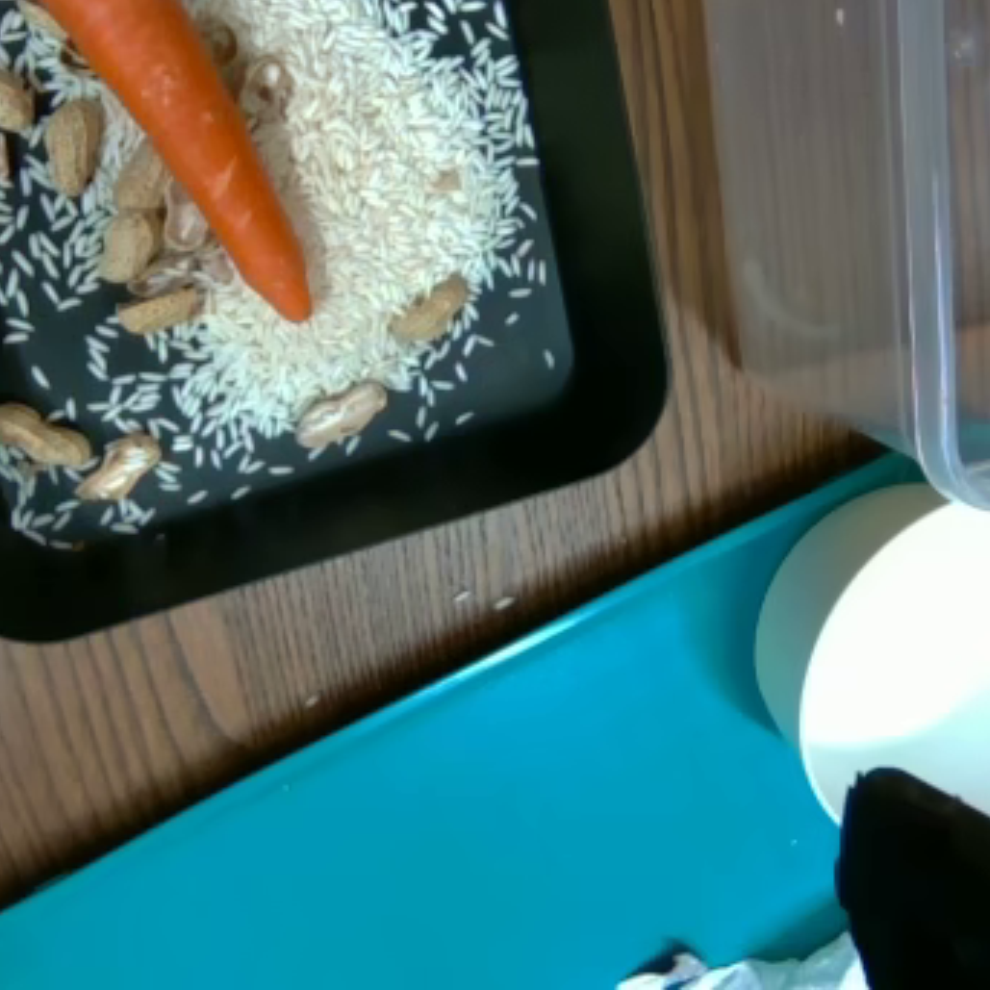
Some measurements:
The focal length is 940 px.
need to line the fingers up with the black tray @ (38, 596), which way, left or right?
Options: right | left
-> left
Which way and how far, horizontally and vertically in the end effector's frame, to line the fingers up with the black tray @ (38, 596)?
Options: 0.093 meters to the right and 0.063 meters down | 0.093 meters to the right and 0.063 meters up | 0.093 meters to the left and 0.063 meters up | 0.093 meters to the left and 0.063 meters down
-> 0.093 meters to the left and 0.063 meters down
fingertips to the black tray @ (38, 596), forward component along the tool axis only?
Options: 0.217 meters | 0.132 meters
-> 0.132 meters
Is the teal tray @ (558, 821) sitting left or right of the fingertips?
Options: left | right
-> right
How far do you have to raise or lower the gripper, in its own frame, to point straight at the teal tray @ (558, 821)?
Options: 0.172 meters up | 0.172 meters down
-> 0.172 meters down
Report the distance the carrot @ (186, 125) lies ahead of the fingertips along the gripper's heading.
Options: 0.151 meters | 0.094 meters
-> 0.151 meters
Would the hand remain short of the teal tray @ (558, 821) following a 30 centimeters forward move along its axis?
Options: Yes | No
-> No
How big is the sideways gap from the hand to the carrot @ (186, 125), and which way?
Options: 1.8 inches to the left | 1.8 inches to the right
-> 1.8 inches to the left
